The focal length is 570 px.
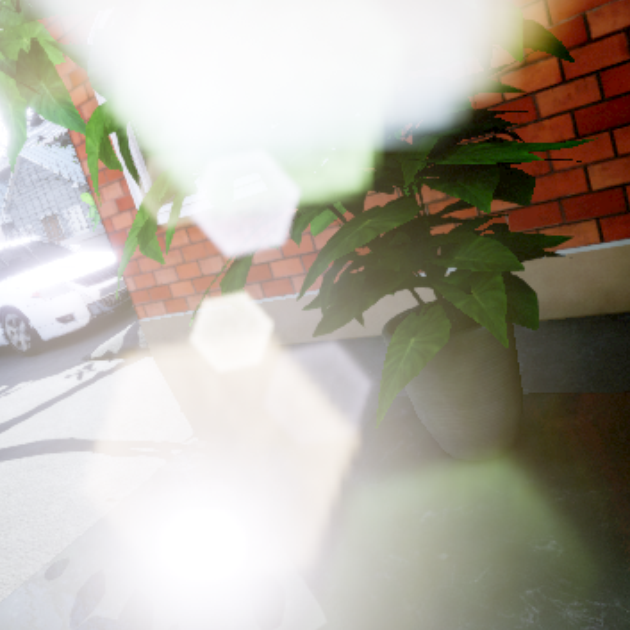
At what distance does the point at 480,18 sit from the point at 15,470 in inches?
131

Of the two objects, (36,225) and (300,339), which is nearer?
(300,339)

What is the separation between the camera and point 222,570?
1628 mm

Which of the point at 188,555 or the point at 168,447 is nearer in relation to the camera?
the point at 188,555

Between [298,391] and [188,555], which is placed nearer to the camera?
[188,555]

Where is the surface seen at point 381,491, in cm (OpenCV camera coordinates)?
(15, 42, 143)

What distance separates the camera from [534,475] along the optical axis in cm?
134

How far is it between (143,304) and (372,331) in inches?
79.0

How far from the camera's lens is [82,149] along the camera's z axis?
4241 mm

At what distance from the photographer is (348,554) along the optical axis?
125 cm

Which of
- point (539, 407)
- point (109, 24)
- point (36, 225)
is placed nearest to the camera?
point (539, 407)

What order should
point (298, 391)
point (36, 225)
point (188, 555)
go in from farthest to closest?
point (36, 225) > point (298, 391) > point (188, 555)

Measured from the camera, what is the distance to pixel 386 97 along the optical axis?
154 centimetres

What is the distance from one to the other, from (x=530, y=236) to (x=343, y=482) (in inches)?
29.3

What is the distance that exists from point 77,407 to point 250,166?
3.15m

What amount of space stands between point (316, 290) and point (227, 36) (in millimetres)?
2649

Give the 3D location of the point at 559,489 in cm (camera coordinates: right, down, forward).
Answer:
(49, 35, 127)

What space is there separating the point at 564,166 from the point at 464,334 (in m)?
1.84

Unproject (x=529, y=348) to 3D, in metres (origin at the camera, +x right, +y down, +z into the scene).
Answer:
(0.97, 0.14, 2.82)

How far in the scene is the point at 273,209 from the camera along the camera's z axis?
1082mm

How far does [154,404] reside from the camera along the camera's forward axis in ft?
11.8

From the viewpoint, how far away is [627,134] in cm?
262

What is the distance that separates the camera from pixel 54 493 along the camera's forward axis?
2.75 m
